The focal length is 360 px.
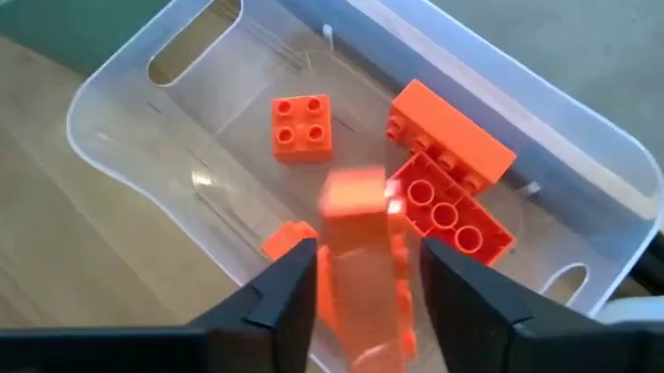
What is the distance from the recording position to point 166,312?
20.4 cm

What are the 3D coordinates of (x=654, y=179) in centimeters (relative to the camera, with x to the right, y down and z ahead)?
(11.1, -0.2, 12.0)

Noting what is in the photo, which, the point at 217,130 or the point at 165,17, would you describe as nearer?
the point at 165,17

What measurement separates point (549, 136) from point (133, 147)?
23.4 cm

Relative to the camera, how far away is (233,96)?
0.761 ft

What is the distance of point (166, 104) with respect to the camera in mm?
236

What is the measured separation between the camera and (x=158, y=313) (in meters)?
0.204

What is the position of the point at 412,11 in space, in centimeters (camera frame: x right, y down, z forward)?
(3.6, -7.9, 16.1)

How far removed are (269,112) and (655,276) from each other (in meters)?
0.228

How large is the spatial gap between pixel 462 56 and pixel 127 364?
0.544 ft

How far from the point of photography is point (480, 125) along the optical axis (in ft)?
0.606

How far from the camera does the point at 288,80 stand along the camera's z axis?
0.231 m

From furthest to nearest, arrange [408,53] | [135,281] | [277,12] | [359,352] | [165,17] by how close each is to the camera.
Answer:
[277,12] → [135,281] → [408,53] → [165,17] → [359,352]

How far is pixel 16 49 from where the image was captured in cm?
25.3

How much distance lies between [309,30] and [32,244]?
0.217 meters

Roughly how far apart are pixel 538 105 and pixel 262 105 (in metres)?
0.154

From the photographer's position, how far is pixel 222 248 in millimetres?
211

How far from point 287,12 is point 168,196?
0.143m

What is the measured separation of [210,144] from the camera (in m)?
0.227

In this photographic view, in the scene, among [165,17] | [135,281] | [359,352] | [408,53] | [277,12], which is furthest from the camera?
[277,12]

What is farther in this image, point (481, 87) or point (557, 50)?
point (557, 50)

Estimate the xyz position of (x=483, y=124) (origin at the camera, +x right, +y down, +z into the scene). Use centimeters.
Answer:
(7.8, -3.2, 18.3)

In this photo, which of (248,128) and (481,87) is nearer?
(481,87)
